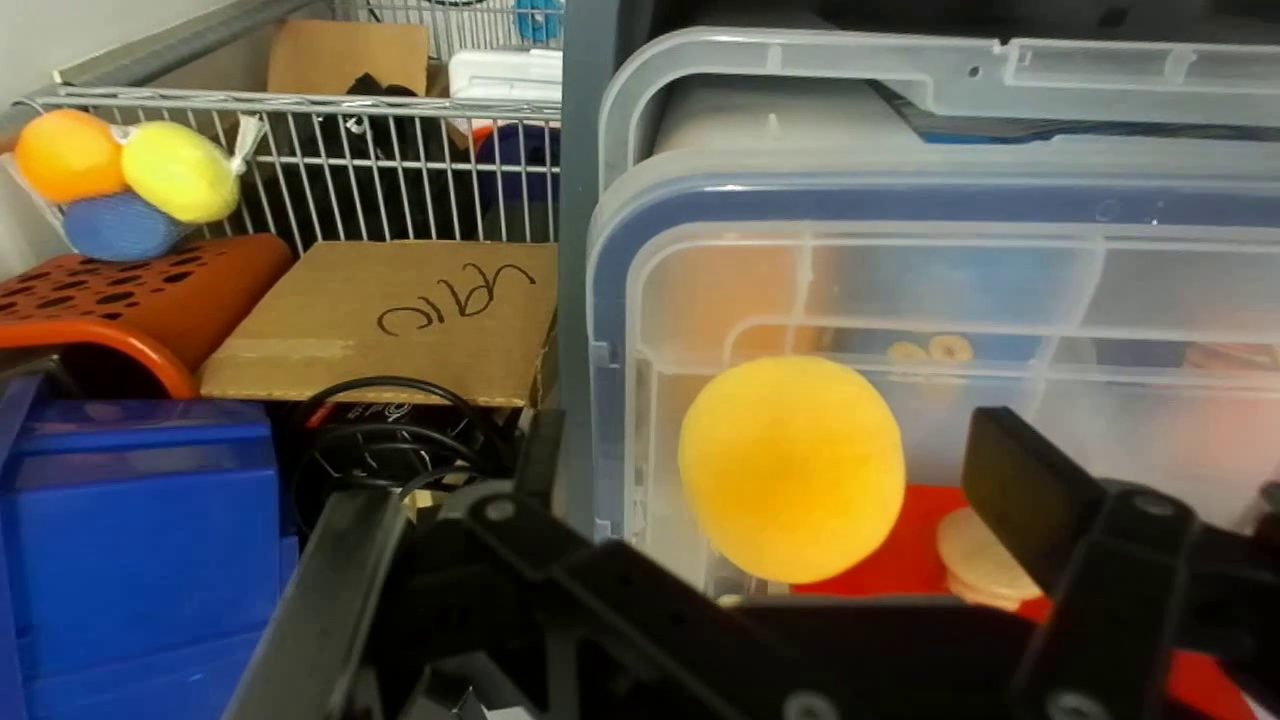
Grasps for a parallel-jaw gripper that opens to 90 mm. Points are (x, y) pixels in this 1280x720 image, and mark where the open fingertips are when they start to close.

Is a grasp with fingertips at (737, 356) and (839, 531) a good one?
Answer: No

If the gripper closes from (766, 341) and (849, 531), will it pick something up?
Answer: No

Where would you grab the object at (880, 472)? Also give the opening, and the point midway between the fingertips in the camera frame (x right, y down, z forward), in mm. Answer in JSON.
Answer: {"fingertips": [[659, 459], [909, 460]], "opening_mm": 75, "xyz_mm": [44, 30, 222]}

